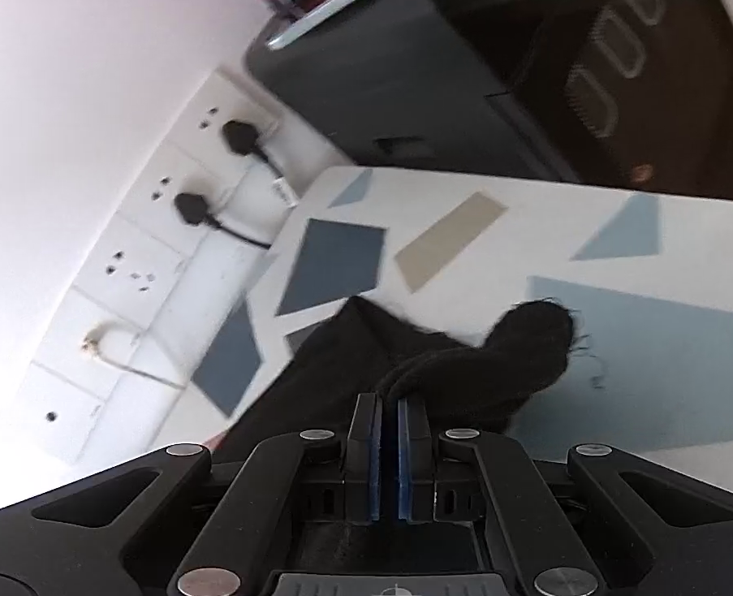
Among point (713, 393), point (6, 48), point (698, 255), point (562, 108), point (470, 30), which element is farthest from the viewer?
point (6, 48)

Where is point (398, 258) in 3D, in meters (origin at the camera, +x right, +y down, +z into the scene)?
(0.022, -0.028, 0.430)

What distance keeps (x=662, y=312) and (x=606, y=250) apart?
5.4cm

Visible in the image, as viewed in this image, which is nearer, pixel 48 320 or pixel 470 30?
pixel 470 30

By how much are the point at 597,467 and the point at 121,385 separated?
1.813ft

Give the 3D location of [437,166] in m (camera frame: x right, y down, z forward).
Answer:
(0.057, -0.105, 0.481)

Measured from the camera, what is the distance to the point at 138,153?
0.527 metres

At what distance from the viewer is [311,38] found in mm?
406

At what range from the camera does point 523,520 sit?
0.225 ft

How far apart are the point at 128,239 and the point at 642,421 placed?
0.465 metres

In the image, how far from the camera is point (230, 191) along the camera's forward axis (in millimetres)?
573

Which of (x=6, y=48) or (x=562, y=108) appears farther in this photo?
(x=6, y=48)

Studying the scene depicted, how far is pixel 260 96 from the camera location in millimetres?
569

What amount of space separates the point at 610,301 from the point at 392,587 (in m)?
0.249

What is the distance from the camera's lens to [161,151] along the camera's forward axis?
53.5 centimetres

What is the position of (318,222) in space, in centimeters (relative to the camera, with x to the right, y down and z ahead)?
(-4.3, -6.8, 54.6)

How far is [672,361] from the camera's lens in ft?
0.777

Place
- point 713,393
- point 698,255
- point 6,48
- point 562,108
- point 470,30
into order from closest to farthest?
point 713,393 < point 698,255 < point 470,30 < point 562,108 < point 6,48

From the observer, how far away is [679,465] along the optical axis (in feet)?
0.696

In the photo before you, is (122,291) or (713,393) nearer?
(713,393)

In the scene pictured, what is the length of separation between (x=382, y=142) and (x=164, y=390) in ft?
1.052

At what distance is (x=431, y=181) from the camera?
0.448 meters

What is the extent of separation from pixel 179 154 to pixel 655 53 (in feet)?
1.406
